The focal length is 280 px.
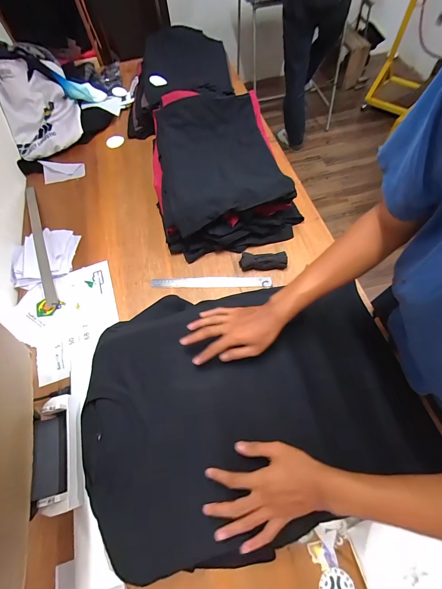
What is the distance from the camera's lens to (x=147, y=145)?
100.2cm

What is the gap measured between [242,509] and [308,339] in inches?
16.29

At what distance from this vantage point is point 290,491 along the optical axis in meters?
0.40

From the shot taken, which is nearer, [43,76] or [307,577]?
[307,577]

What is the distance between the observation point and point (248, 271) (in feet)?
2.50

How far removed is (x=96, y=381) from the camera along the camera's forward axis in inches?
20.95

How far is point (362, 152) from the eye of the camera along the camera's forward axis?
87.30 inches

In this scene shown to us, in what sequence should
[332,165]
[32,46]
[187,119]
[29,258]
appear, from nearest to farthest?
[29,258]
[187,119]
[32,46]
[332,165]

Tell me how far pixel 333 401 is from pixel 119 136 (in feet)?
3.66

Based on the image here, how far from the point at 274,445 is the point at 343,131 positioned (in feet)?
8.61

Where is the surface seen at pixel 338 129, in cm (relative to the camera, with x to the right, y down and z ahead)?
(98.4, -138.6, 230.6)

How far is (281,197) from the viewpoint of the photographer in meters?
0.71

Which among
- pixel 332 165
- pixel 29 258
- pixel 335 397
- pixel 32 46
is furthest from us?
pixel 332 165

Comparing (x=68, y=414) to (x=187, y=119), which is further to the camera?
(x=187, y=119)

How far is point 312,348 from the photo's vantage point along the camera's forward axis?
27.88 inches

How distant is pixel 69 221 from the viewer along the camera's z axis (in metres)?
0.84

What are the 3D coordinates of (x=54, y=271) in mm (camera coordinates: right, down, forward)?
(-461, -64, 764)

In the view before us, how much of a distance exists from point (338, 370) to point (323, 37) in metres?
2.31

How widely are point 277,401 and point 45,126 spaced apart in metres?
1.16

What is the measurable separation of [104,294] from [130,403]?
1.042 ft

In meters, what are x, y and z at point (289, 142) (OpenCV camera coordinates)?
(0.540, -1.195, 2.166)

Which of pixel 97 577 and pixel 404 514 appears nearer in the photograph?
pixel 404 514

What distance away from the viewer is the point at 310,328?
708 mm
